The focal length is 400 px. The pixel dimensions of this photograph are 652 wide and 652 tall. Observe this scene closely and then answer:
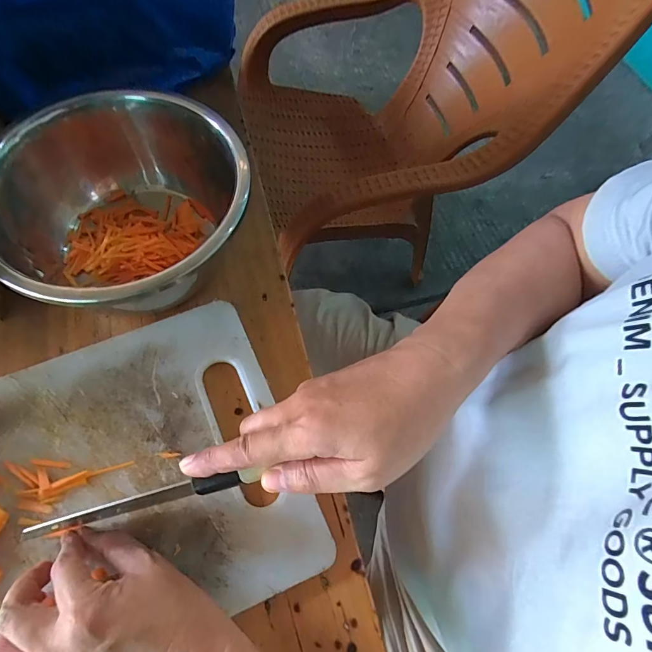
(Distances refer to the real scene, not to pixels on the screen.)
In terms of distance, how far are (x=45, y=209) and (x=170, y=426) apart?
0.296 m

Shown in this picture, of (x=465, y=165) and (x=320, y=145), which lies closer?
(x=465, y=165)

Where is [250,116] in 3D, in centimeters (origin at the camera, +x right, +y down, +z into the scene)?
(-18.7, -49.9, 96.9)

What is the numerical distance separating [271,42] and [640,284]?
0.945m

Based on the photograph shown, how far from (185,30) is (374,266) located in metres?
0.765

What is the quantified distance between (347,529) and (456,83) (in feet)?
3.188

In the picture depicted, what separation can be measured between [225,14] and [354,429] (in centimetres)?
56.6

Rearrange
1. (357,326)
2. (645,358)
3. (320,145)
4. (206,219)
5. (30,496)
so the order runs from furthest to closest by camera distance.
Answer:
(320,145) > (357,326) > (206,219) > (30,496) > (645,358)

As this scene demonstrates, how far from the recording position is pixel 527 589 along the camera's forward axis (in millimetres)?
266

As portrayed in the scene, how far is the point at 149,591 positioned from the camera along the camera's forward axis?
229mm

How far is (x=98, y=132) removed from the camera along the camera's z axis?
1.280 ft

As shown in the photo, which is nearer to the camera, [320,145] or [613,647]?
[613,647]

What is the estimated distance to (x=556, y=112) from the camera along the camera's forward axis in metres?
0.666

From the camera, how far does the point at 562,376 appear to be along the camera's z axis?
0.275 meters

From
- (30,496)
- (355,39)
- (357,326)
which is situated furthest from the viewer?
(355,39)

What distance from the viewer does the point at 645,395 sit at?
226 millimetres

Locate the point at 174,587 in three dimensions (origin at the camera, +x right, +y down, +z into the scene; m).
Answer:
(-0.098, 0.168, 0.239)

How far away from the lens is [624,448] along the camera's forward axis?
237mm

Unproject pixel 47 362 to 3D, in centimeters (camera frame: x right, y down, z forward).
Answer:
(-25.3, 3.3, 33.5)

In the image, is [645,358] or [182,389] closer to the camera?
[645,358]

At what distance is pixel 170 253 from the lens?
39.8cm

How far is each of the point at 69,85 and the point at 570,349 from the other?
56.3cm

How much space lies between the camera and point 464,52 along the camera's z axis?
2.979ft
